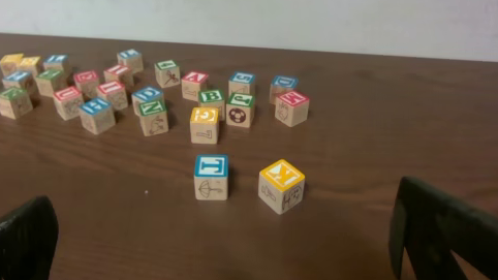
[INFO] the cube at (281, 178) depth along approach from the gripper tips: 16.8 cm
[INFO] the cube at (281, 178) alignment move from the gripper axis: right: 5.8 cm and down: 12.0 cm
